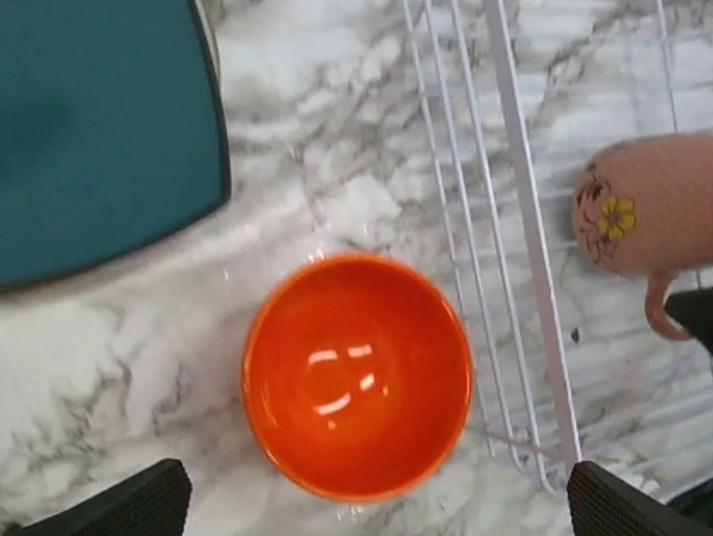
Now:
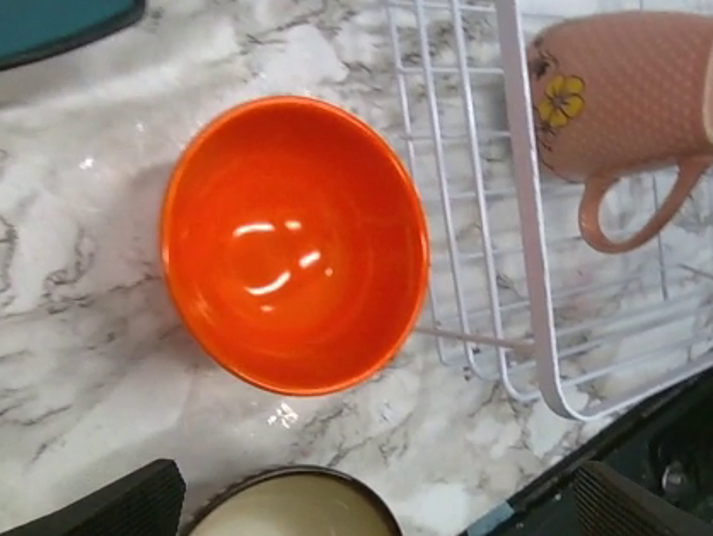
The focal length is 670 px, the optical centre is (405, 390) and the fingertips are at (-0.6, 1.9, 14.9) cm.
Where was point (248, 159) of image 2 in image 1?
[314, 304]
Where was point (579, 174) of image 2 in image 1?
[640, 274]
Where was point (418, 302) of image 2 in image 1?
[462, 415]
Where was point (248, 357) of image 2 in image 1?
[313, 469]
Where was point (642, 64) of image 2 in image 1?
[683, 184]
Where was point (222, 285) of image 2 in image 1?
[292, 409]
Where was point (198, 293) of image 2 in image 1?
[271, 418]
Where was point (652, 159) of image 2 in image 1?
[704, 259]
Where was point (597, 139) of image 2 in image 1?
[651, 246]
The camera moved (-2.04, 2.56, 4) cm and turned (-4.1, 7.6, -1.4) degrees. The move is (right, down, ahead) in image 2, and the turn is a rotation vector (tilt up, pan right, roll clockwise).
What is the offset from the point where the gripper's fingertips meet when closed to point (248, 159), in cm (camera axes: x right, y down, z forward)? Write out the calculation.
Same point in image 1: (314, 304)
Lens distortion: small
Without the rotation = (314, 304) rotated by (4.1, -7.6, 1.4) degrees = (222, 248)
Disparity in y = 248 - 159 = 89 px
Pixels from centre = 248 - 390 = -142 px
Depth = (focal length × move down - pixels from centre × move ahead) / disparity = (670 × 2.56 - (-142) × 4) / 89 = (1715.2 - (-568)) / 89 = 2283.2 / 89 = 25.7 cm
Right of the camera = (x - centre x) × depth / focal length = (248 - 405) × 25.7 / 670 = -6.0 cm
Down from the camera = (y - centre y) × depth / focal length = (159 - 390) × 25.7 / 670 = -8.9 cm
From the fingertips = (right, down, depth) - fingertips = (-6.0, -8.9, 25.7) - (-0.6, 1.9, 14.9) = (-5.4, -10.8, 10.8) cm
Is that point where the fingertips would close? no
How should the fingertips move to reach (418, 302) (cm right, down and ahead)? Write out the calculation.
Same point in image 1: (462, 415)
Lens distortion: small
Without the rotation = (462, 415) rotated by (4.1, -7.6, 1.4) degrees = (373, 367)
Disparity in y = 367 - 302 = 65 px
Pixels from centre = 367 - 390 = -23 px
Depth = (focal length × move down - pixels from centre × move ahead) / disparity = (670 × 2.56 - (-23) × 4) / 65 = (1715.2 - (-92)) / 65 = 1807.2 / 65 = 27.8 cm
Right of the camera = (x - centre x) × depth / focal length = (418 - 405) × 27.8 / 670 = 0.5 cm
Down from the camera = (y - centre y) × depth / focal length = (302 - 390) × 27.8 / 670 = -3.7 cm
From the fingertips = (right, down, depth) - fingertips = (0.5, -3.7, 27.8) - (-0.6, 1.9, 14.9) = (1.1, -5.6, 12.9) cm
Is that point where the fingertips would close? no
